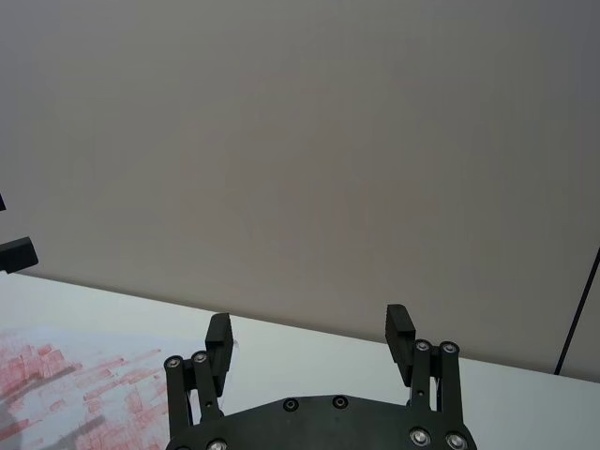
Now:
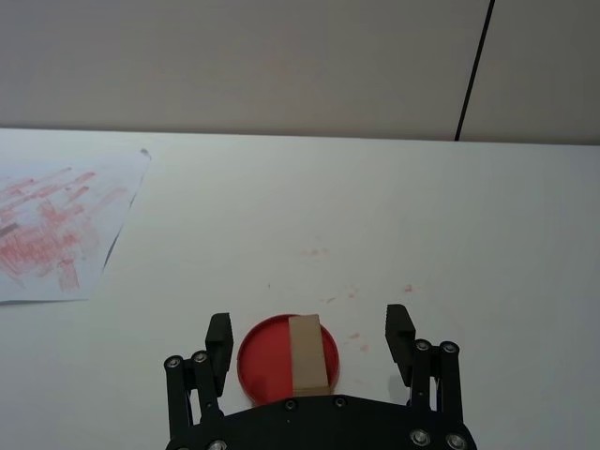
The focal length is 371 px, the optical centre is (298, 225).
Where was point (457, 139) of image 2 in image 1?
[557, 372]
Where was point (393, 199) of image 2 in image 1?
[506, 449]
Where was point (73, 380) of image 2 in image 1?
out of view
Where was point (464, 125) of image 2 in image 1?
[567, 358]
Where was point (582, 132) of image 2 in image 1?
out of view
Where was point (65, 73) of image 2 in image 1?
[175, 256]
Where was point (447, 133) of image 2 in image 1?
[547, 363]
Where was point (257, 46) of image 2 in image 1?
[362, 261]
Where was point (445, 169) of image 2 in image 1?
[557, 413]
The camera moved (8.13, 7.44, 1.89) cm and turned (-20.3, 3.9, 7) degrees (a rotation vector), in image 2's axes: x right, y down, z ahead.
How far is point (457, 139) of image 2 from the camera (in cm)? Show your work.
Match in image 1: (557, 372)
Lens distortion: small
Without the rotation = (557, 372) rotated by (20.3, -3.9, -7) degrees = (515, 203)
Shift in y = 203 − 139 = 64 px
Pixels from centre = 203 − 225 = -22 px
Depth = (focal length × move down − pixels from centre × move ahead) ÷ shift = (371 × 7.44 − (-22) × 1.89) ÷ 64 = (2760.24 − (-41.58)) ÷ 64 = 2801.82 ÷ 64 = 43.8 cm
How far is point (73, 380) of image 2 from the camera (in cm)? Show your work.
Match in image 1: out of view, so can't triangulate
Depth by eye ≈ 23.7 cm
